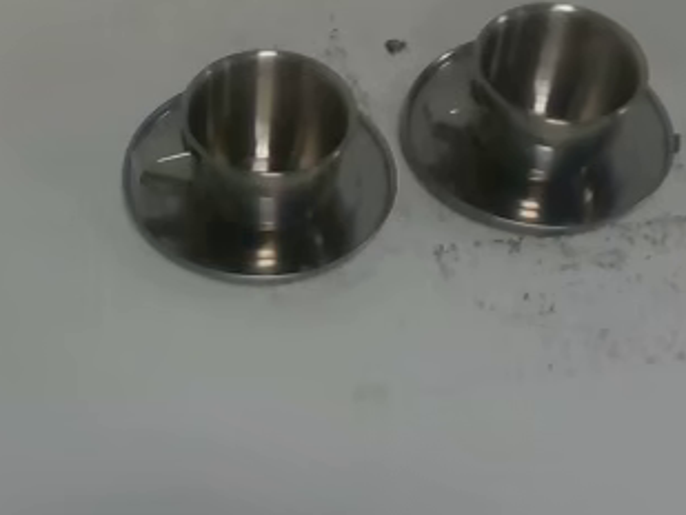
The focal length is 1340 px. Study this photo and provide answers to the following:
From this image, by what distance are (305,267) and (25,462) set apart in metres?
0.095

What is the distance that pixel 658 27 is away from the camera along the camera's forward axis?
0.459m

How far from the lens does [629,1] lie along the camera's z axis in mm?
466

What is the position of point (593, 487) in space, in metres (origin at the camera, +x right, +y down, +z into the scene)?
(0.064, 0.059, 0.347)

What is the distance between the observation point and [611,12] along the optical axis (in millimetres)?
463

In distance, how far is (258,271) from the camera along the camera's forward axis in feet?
1.232

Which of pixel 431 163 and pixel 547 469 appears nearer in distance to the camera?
pixel 547 469

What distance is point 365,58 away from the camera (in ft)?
1.448

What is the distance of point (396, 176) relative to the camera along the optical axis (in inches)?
16.07

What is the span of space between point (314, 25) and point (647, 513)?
196mm

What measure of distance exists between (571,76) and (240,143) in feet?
0.323

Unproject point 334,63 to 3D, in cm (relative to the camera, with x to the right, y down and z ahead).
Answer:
(-0.3, -6.2, 44.0)

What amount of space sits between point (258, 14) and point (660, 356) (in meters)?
0.174

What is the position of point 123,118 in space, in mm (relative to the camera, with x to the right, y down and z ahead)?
(-68, -43, 418)

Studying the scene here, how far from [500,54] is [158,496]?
168 millimetres

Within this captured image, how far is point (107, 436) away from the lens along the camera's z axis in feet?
1.133

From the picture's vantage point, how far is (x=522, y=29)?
0.410 meters

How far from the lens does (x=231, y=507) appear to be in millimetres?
336

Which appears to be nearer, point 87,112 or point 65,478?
point 65,478

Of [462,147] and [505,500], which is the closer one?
[505,500]

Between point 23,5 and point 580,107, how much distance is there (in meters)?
0.183
